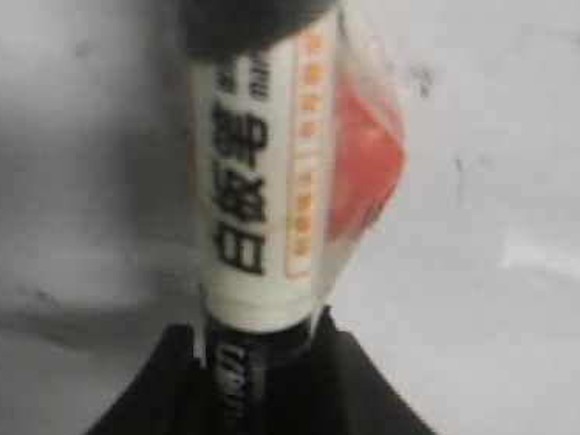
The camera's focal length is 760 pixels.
more remote of pixel [149, 327] and pixel [294, 89]: pixel [149, 327]
est. distance pixel [294, 89] to pixel [149, 327] (mm): 76
estimated 3D distance, pixel [495, 273] to pixel [150, 409] (mm): 65
pixel [495, 273] depth from viewpoint (mm): 128
